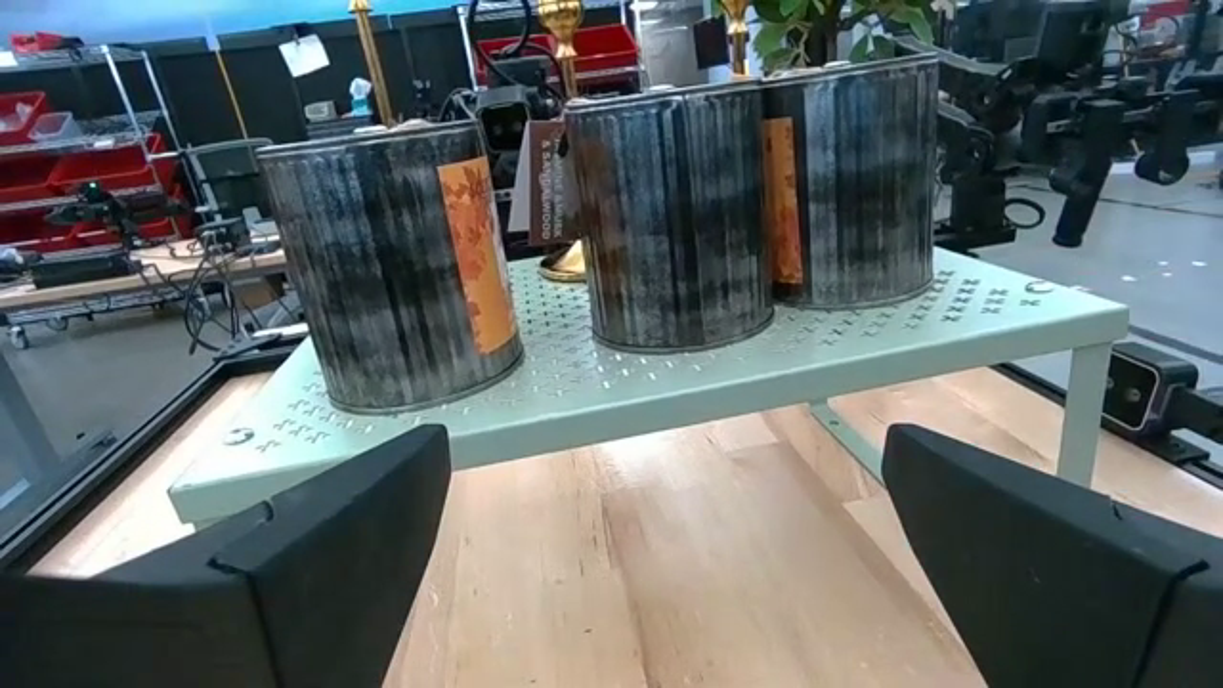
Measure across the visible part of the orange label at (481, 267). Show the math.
Physical span ≈ 6.5 cm
Opposite edges: (462, 163), (497, 348)
Span in the image = √((497 − 462)² + (348 − 163)²) = 188 px
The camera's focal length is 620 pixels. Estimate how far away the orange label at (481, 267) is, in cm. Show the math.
Depth = focal length × physical span ÷ span in the image = 620 × 6.5 ÷ 188 = 21.4 cm
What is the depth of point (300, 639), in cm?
6.6
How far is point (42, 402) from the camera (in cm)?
306.3
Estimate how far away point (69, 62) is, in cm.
357.5
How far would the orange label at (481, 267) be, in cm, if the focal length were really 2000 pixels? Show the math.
Depth = focal length × physical span ÷ span in the image = 2000 × 6.5 ÷ 188 = 69.1 cm
